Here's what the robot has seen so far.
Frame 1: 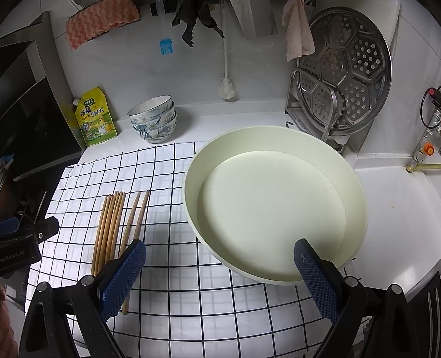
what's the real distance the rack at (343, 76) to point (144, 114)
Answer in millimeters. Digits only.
440
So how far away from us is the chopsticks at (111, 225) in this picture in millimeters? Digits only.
305
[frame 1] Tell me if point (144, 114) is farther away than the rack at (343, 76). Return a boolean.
true
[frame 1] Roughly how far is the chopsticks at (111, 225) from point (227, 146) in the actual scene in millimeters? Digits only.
273
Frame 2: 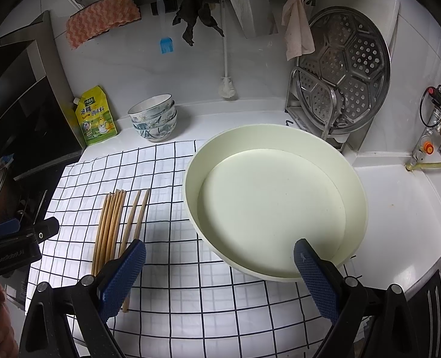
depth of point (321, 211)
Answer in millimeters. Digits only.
282
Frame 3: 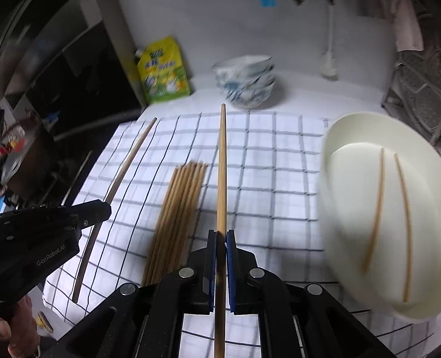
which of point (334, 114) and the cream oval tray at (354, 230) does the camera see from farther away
point (334, 114)
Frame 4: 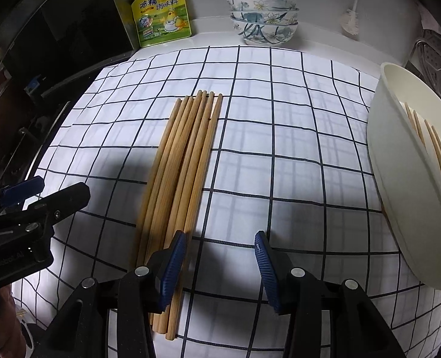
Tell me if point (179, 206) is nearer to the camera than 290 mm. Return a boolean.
true
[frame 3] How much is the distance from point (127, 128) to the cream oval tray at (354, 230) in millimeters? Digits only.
482
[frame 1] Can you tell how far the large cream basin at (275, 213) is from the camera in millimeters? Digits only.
288
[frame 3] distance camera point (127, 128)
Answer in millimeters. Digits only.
399
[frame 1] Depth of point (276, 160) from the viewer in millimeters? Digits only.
366
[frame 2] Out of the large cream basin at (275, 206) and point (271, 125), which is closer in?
large cream basin at (275, 206)
